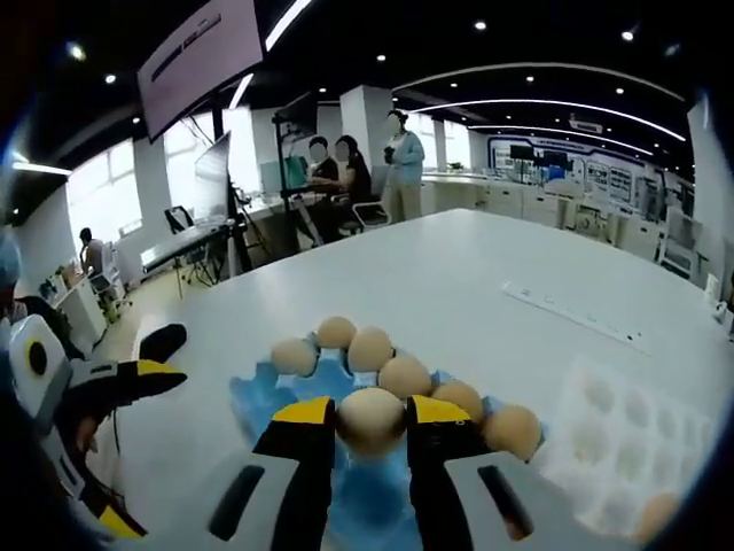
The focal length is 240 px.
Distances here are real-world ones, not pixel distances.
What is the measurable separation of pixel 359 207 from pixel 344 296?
194.8 centimetres

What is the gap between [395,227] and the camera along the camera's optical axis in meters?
0.75

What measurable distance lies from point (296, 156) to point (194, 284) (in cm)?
217.1

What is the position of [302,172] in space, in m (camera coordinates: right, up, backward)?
(-0.494, 0.809, -1.564)

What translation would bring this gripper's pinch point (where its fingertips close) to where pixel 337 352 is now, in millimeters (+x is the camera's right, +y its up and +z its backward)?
(-42, -8, -89)

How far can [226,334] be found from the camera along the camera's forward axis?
312mm

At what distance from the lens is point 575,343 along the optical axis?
223 mm

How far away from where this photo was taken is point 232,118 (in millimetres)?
3086

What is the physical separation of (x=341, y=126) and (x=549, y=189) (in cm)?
429.4

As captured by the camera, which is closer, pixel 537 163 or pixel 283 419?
pixel 283 419

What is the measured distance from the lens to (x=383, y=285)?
412 mm

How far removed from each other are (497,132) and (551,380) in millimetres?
8144

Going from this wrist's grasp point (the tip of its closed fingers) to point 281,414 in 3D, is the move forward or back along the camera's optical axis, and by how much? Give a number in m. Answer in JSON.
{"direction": "back", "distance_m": 0.046}

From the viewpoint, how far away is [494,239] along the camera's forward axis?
23.49 inches

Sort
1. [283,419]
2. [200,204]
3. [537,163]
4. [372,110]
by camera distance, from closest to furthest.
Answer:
[283,419]
[200,204]
[372,110]
[537,163]

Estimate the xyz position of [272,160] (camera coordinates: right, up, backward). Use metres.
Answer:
(-1.888, 2.396, -3.931)

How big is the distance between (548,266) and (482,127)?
24.808 feet

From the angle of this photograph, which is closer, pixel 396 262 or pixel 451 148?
pixel 396 262

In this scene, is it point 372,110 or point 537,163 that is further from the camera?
point 537,163

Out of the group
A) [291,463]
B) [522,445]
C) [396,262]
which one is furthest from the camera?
[396,262]

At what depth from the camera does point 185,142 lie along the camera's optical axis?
2.78 m

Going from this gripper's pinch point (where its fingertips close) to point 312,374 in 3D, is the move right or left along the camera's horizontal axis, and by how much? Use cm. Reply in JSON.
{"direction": "left", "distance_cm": 6.4}

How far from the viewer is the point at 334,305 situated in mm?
366

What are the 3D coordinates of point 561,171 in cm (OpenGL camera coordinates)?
(255.9, 152.4, -222.8)

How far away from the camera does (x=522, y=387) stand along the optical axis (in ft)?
0.63

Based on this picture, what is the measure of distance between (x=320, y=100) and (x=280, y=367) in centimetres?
537.2

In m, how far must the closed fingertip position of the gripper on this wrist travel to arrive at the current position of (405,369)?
0.04
